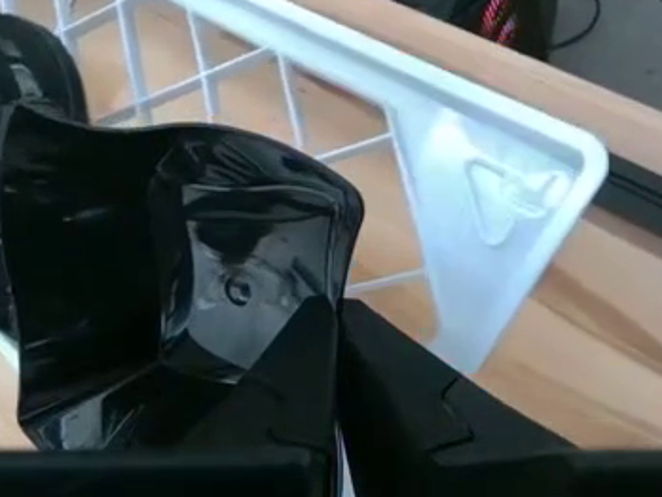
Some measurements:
Which one is more distant from the lens: the surface at (450, 196) or the glossy black wavy-edged plate located at (171, 281)?
The surface at (450, 196).
Let me know the depth of the surface at (247, 165).
12.6 cm.
The surface at (554, 93) or the surface at (439, 207): which one is farther away from the camera?
The surface at (554, 93).
What margin of depth does the surface at (659, 44) have over the surface at (516, 198)?
83.9 cm.
Give the depth of the surface at (625, 162) relative to the camera.
26.1 cm.
Based on this photo, what's the distance between the surface at (247, 165) and the surface at (659, 44)?
105.2 cm.
How long would a straight line from the surface at (516, 198) to the glossy black wavy-edged plate located at (171, 281) be?
8.2 cm.
